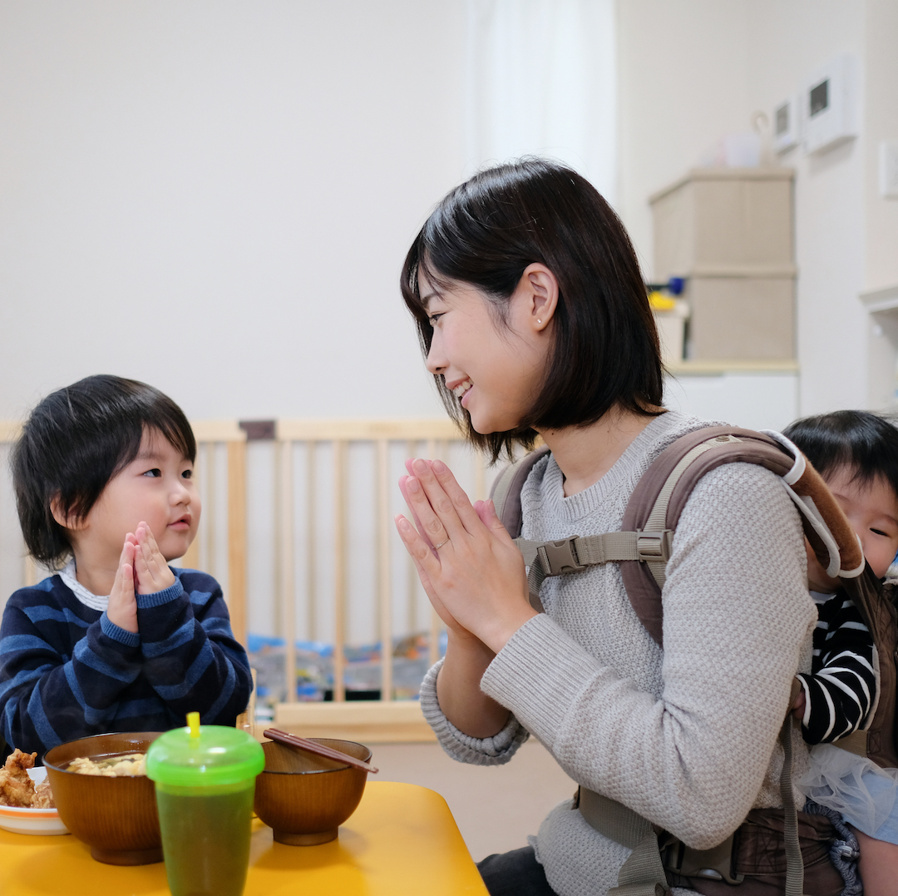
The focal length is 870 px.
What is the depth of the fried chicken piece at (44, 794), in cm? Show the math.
Edge pixels: (47, 776), (47, 808)
True size ≈ 2.7 cm
Size in pixels = 808 - 776 = 32 px
Depth = focal length × true size / size in pixels = 870 × 2.7 / 32 = 73.4 cm
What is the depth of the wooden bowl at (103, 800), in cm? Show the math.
Edge pixels: (109, 733), (109, 864)
True size ≈ 9.5 cm
Size in pixels = 864 - 733 = 131 px
Depth = focal length × true size / size in pixels = 870 × 9.5 / 131 = 63.1 cm
